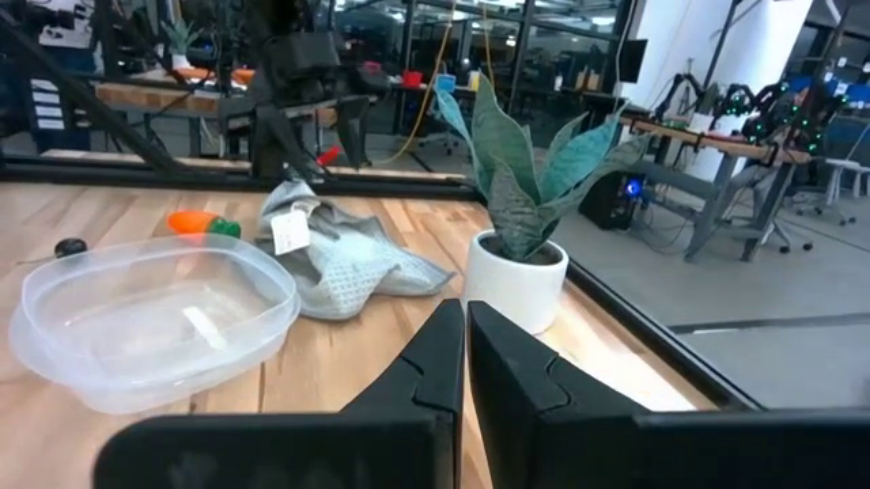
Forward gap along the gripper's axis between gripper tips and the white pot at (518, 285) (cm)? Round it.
about 28 cm
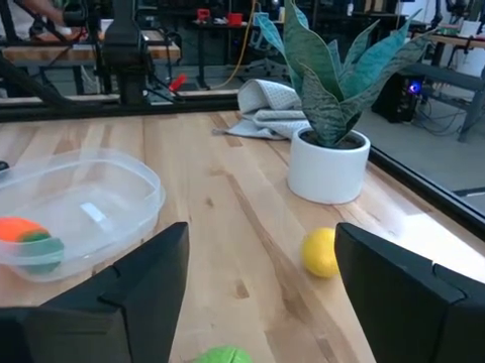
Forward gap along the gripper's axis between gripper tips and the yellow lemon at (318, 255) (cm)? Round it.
about 15 cm
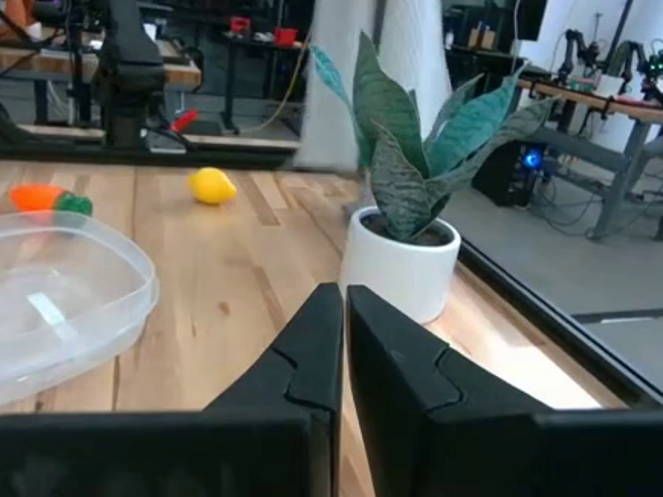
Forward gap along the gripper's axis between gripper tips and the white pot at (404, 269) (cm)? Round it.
about 28 cm
